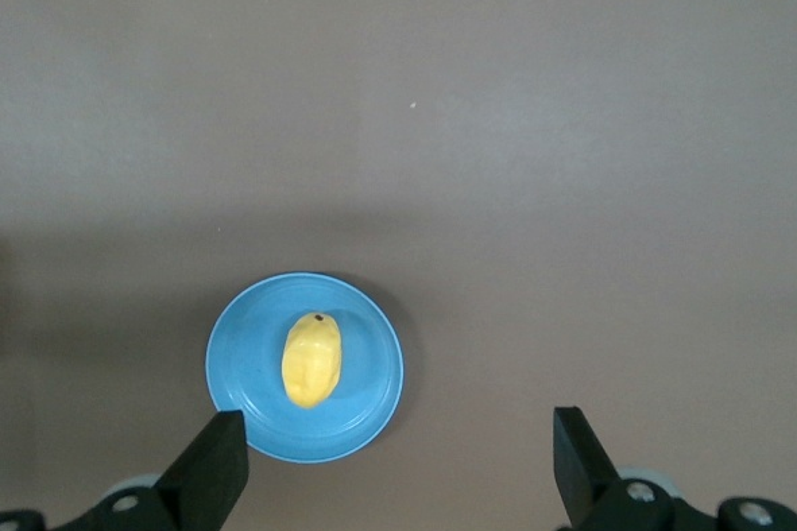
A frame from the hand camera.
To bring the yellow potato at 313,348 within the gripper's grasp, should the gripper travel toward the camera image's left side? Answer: Yes
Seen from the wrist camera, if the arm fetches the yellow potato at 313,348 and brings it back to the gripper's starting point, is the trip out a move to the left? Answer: Yes
